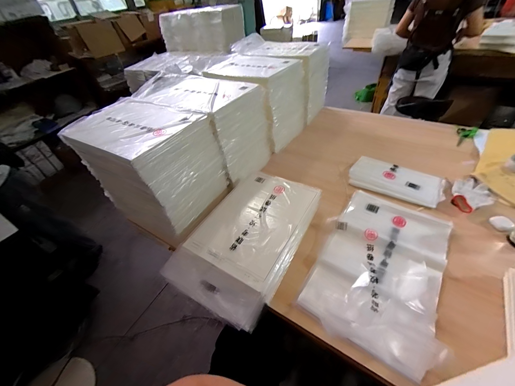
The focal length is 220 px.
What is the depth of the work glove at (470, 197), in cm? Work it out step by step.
Edges: (451, 198), (495, 198)
True size ≈ 15.3 cm
Size in pixels = 495 − 451 = 44 px
Distance = focal length × true size / size in pixels = 220 × 15.3 / 44 = 76.5 cm
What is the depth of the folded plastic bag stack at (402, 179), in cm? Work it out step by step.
Edges: (349, 168), (444, 196)
True size ≈ 38.2 cm
Size in pixels = √((444 − 349)² + (196 − 168)²) = 99 px
Distance = focal length × true size / size in pixels = 220 × 38.2 / 99 = 84.9 cm
